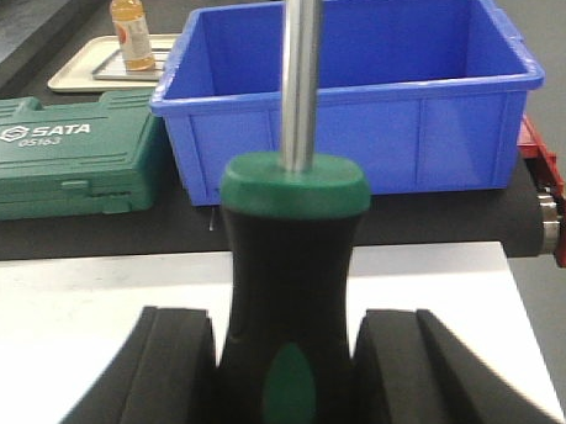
**Question:** If I'm looking through this camera, how far away is the surface at (359, 27) in cm?
**Answer:** 102.1

**Question:** The surface at (173, 159) vs the surface at (202, 303), which is nearer the lens?
**Answer:** surface at (202, 303)

**Question:** Can you tell how far the surface at (400, 27) is from the camera in cm?
**Answer:** 101.7

**Question:** Camera distance of the surface at (102, 361) in cm?
**Answer:** 71.2

**Question:** Work out how far the surface at (196, 43) is from the camera's viewpoint. (in cm)
**Answer:** 96.9

